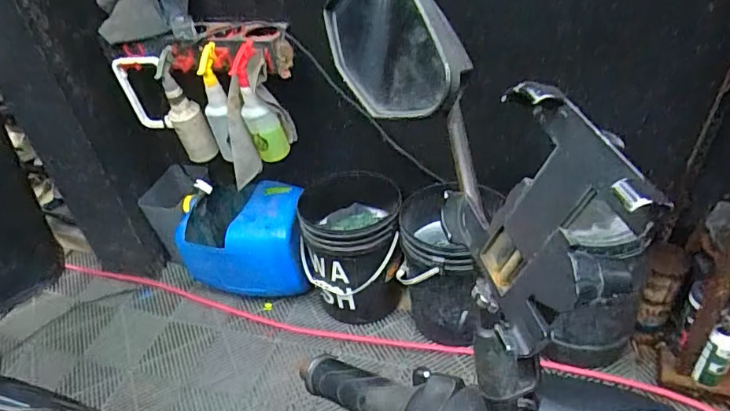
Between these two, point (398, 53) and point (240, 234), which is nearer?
point (398, 53)

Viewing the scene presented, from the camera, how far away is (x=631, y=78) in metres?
1.18

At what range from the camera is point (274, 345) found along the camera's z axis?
4.981ft

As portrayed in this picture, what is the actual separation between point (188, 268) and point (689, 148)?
58.82 inches

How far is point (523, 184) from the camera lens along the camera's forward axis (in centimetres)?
21.4

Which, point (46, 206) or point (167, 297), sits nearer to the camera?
point (167, 297)

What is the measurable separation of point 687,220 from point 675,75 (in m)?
0.38

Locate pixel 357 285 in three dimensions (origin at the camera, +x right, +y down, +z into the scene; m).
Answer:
(-0.021, 0.222, 1.423)

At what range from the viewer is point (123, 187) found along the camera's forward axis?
1657 mm

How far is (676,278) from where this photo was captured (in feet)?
4.20

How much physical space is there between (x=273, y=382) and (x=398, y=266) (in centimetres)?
47.8

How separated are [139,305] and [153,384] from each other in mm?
311

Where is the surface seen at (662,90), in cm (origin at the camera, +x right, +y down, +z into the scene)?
(68.5, -26.3, 117.9)

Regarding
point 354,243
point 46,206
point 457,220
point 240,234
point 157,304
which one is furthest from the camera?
point 46,206

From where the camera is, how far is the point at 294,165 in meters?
1.59

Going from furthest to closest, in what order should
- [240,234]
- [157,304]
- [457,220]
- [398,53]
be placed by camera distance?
[157,304]
[240,234]
[398,53]
[457,220]

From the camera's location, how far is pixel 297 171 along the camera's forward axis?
1606 millimetres

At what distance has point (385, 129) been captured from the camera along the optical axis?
1464 mm

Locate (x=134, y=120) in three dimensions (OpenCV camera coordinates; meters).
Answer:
(-0.710, -0.260, 1.577)

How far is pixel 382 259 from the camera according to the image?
1.39 metres

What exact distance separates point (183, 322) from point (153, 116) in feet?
2.12

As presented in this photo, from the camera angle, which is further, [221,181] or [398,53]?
[221,181]

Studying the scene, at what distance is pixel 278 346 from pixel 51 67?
1.01m
